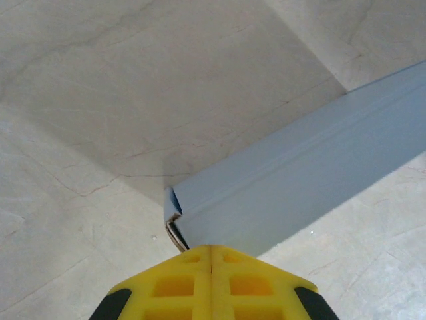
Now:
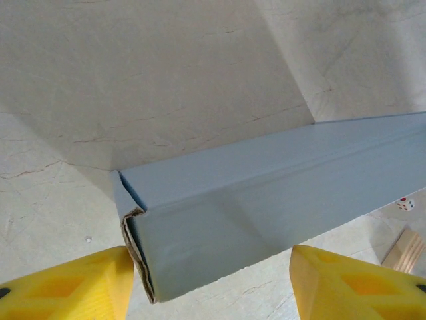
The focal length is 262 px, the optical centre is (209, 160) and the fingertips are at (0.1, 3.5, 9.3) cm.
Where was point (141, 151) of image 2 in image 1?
[183, 154]
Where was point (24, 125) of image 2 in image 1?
[89, 151]
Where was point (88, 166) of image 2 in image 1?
[142, 175]
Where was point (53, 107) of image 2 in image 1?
[107, 132]
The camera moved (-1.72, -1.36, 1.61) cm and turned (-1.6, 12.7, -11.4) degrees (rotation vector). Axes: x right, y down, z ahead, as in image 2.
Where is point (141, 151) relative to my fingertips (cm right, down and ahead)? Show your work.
In image 1: (183, 154)
Lens distortion: small
Corrected for the turn = (183, 154) rotated by (1.6, -12.7, 11.4) degrees = (125, 135)
Disparity in x = 125 - 141 = -16 px
Pixels from centre = 125 - 209 = -84 px
Depth = (focal length · move right - pixels from centre · move ahead) / disparity = (262 · (-1.72) - (-84) · 1.61) / (-16) = (-450.64 - (-135.24)) / (-16) = -315.4 / (-16) = 19.7 cm
Right of the camera = (x - centre x) · depth / focal length = (141 - 209) · 19.7 / 262 = -5.1 cm
Down from the camera = (y - centre y) · depth / focal length = (151 - 160) · 19.7 / 262 = -0.7 cm
Offset = (right, down, depth) - fingertips = (-5.1, -0.7, 19.7) - (0.1, 3.5, 9.3) = (-5.2, -4.2, 10.4) cm
Between the fingers? no
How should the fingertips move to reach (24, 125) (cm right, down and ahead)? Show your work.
In image 1: (89, 151)
Lens distortion: small
Corrected for the turn = (89, 151) rotated by (1.6, -12.7, 11.4) degrees = (15, 109)
Disparity in y = 109 - 125 = -16 px
Pixels from centre = 109 - 160 = -51 px
Depth = (focal length · move down - pixels from centre · move ahead) / disparity = (262 · (-1.36) - (-51) · 1.61) / (-16) = (-356.32 - (-82.11)) / (-16) = -274.21 / (-16) = 17.1 cm
Right of the camera ≈ -12.2 cm
Down from the camera ≈ -2.4 cm
Offset = (right, down, depth) - fingertips = (-12.2, -2.4, 17.1) - (0.1, 3.5, 9.3) = (-12.3, -5.9, 7.8) cm
Between the fingers? no
